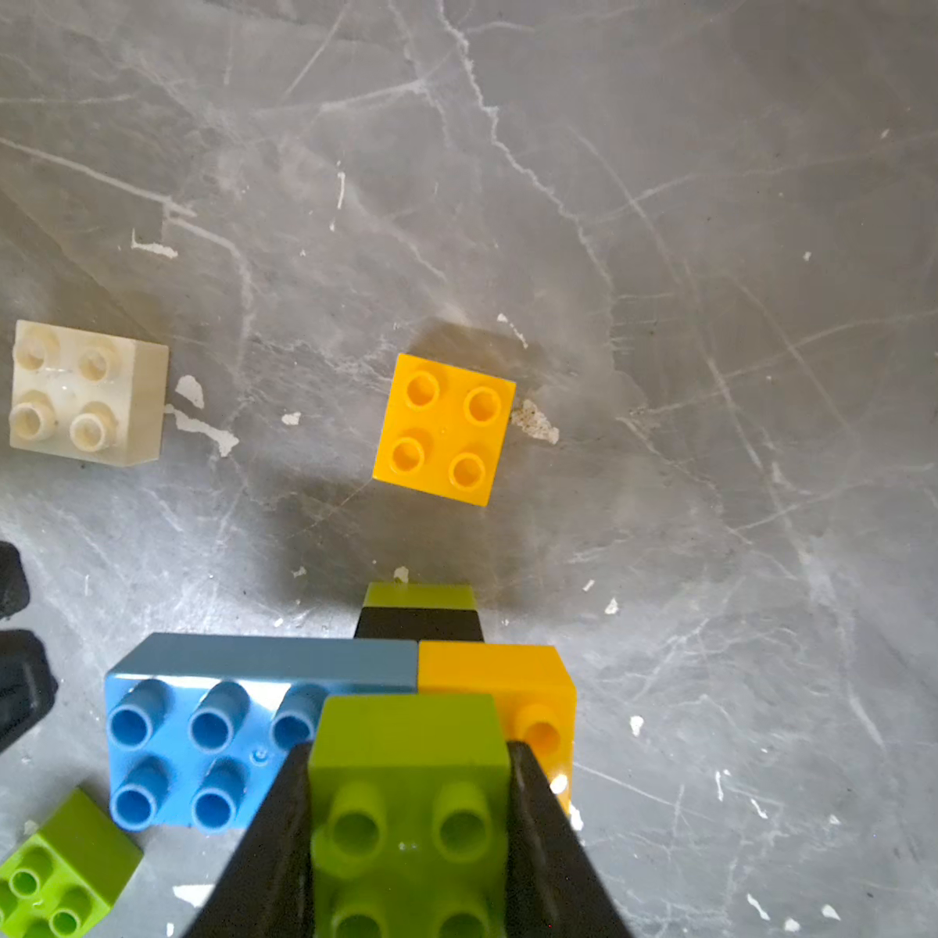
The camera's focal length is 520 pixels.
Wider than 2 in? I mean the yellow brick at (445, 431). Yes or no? no
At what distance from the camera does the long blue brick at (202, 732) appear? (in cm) Around 10.4 cm.
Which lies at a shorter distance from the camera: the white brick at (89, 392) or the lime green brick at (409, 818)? Should be the lime green brick.
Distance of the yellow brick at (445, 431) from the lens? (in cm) Somewhere near 13.6 cm.
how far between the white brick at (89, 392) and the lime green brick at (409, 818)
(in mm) It comes to 123 mm.
